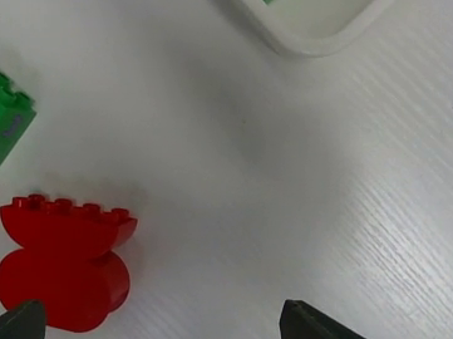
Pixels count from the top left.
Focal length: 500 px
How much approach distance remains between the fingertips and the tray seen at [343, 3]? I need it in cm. 14.4 centimeters.
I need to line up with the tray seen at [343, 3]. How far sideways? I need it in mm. 82 millimeters right.
